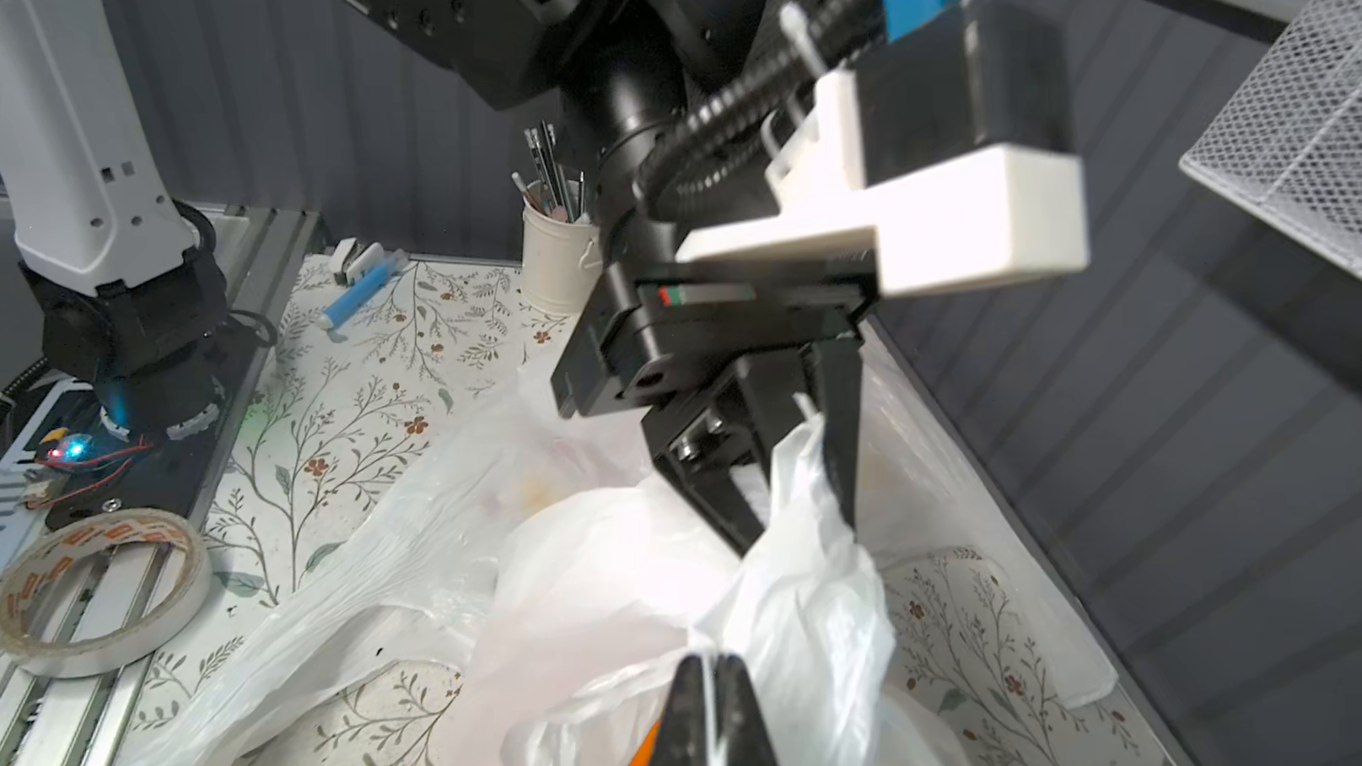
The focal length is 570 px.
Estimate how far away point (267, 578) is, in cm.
38.6
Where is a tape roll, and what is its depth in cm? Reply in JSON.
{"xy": [83, 658], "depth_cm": 31.7}
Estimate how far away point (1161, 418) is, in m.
0.509
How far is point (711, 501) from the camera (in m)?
0.175
